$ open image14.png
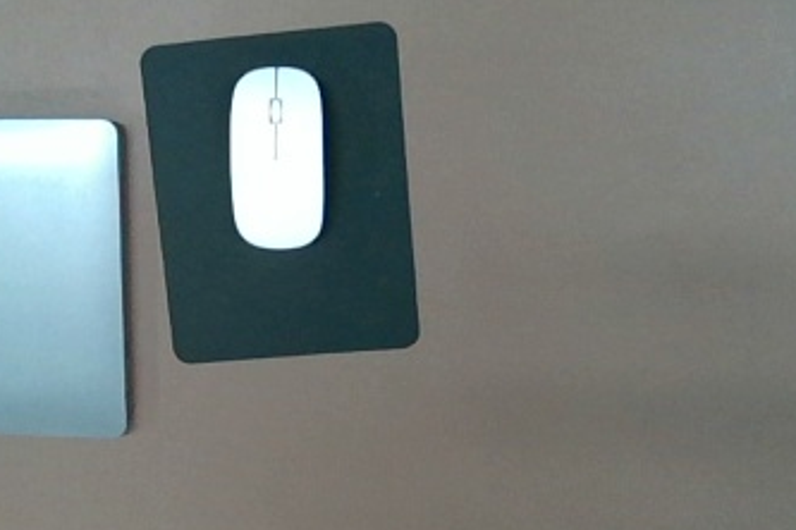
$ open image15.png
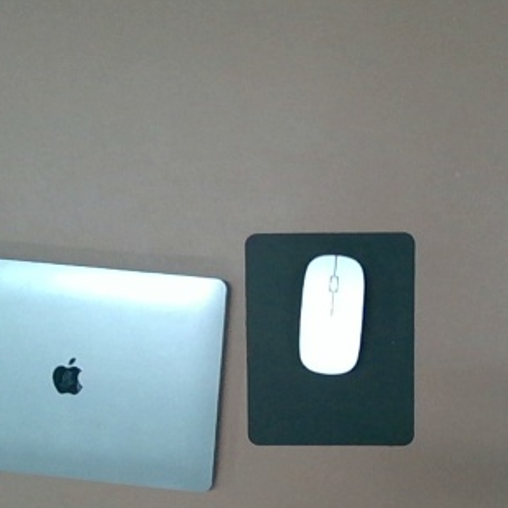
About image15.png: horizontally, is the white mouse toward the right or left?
right
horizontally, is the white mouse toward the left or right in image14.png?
left
